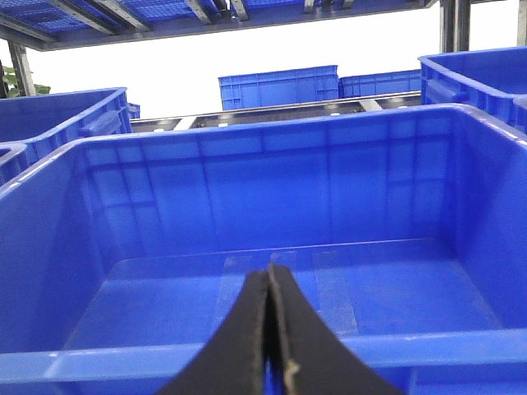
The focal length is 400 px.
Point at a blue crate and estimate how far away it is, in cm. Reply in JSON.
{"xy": [314, 84], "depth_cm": 147.6}
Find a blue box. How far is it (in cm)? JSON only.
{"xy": [46, 121], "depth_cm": 79.2}
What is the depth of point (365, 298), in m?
0.407
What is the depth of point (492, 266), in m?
0.366
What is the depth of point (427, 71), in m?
0.668
